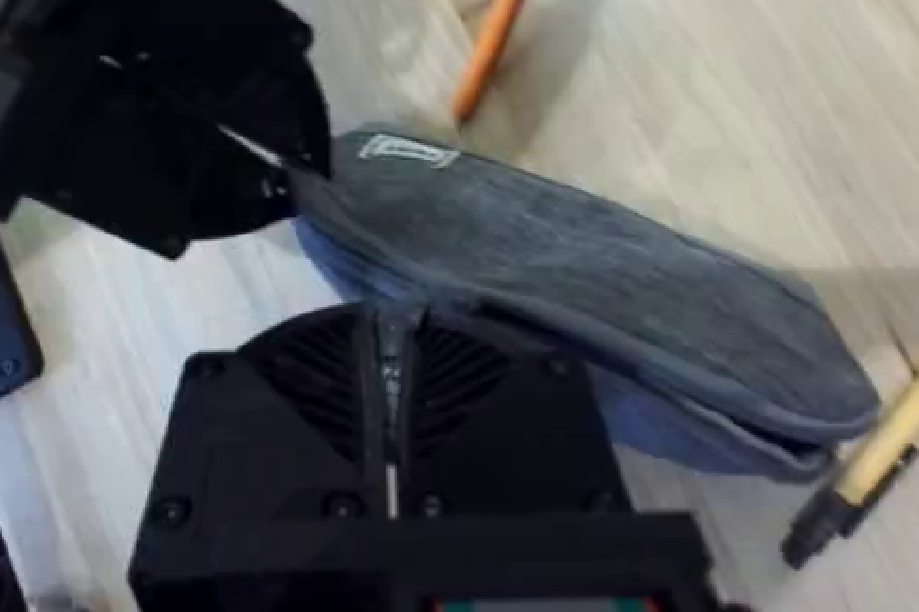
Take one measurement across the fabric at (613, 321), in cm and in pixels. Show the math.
Actual span ≈ 19.8 cm
Endpoints: (293, 188), (869, 427)
Span in the image = √((869 - 293)² + (427 - 188)²) = 624 px
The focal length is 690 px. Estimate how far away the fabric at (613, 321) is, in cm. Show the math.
Depth = focal length · actual span / span in the image = 690 · 19.8 / 624 = 21.9 cm
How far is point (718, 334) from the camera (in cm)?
21.7
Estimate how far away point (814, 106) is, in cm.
27.4
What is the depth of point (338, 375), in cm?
14.9
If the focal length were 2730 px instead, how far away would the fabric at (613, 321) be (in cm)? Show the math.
Depth = focal length · actual span / span in the image = 2730 · 19.8 / 624 = 86.6 cm
